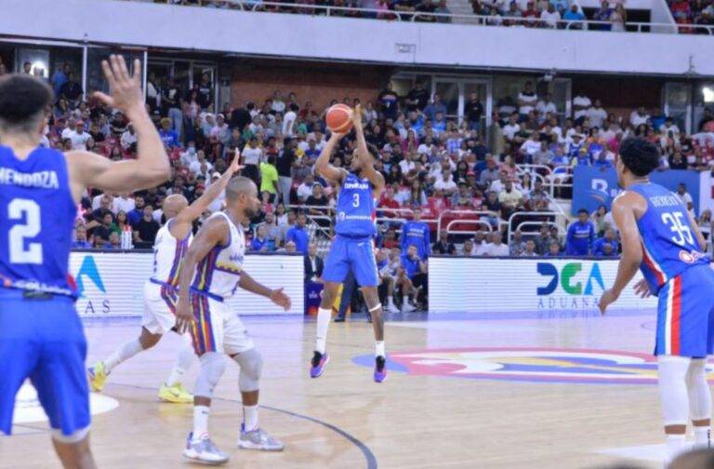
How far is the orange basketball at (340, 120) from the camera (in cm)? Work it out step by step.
Endpoints: (338, 103), (338, 133)
Physical size ≈ 32.1 cm
Apparent size = 133 − 103 = 30 px
Focal length ≈ 1210 px
Depth = focal length × physical size ÷ apparent size = 1210 × 32.1 ÷ 30 = 1294.7 cm
